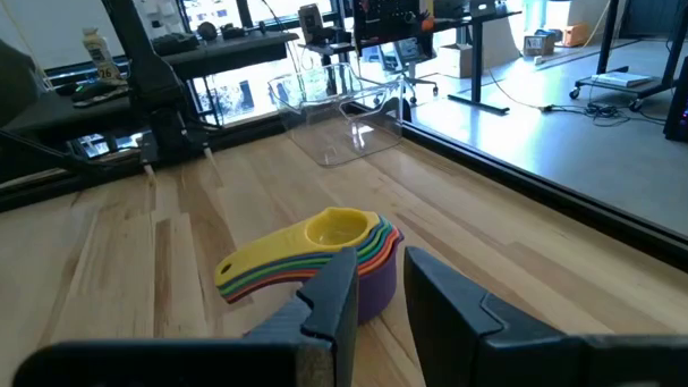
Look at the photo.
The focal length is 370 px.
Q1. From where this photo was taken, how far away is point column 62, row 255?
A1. 0.464 m

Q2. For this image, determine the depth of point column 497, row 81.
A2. 3.757 m

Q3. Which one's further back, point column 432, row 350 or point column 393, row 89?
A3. point column 393, row 89

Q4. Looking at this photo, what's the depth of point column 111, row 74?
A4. 1.221 m

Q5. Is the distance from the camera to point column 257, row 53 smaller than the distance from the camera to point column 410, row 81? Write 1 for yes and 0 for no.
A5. 1

